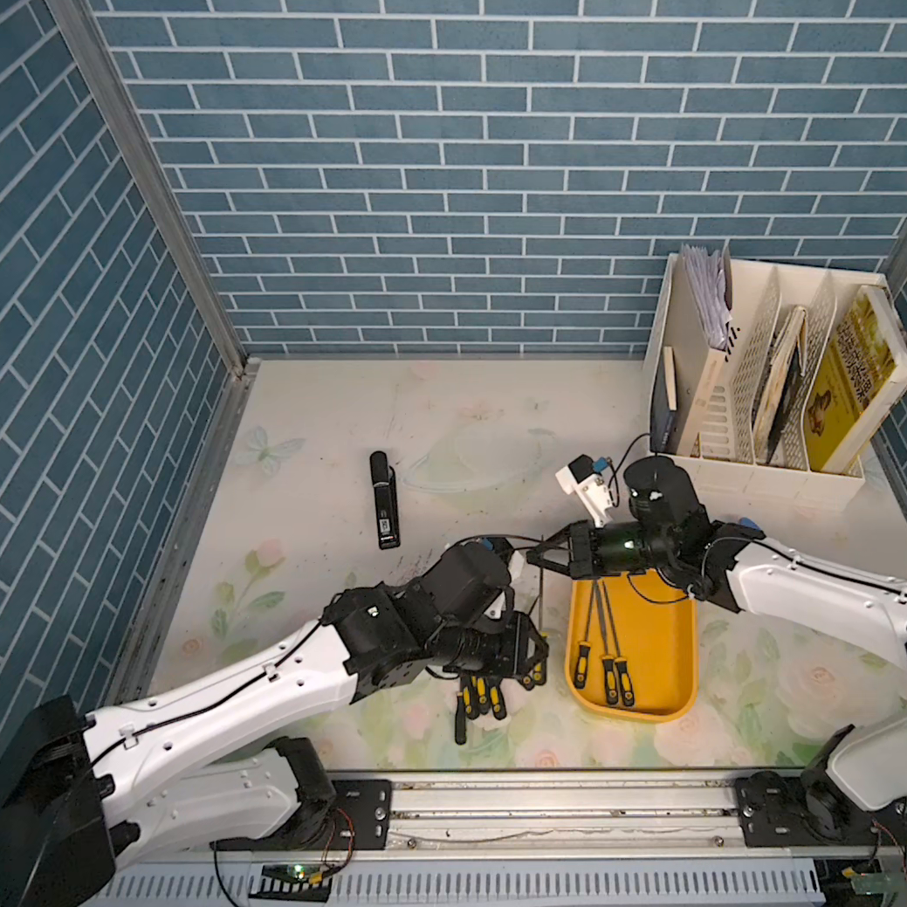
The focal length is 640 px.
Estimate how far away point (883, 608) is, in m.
0.499
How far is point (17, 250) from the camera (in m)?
0.723
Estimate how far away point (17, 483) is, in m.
0.722
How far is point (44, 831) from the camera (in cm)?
39.0
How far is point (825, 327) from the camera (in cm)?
96.5
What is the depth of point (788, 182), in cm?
99.8
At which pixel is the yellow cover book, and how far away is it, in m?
(872, 368), 0.901 m
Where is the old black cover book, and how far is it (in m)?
(774, 415), 1.039 m
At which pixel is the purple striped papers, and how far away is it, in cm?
(708, 270), 93.6 cm
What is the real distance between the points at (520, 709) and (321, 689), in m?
0.405
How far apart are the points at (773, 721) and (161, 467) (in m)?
0.967
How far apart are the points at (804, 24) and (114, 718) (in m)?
1.030
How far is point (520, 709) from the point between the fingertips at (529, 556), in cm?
20.6
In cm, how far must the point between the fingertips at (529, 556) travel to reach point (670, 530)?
20.8
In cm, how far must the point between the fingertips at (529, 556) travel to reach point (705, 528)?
22.7
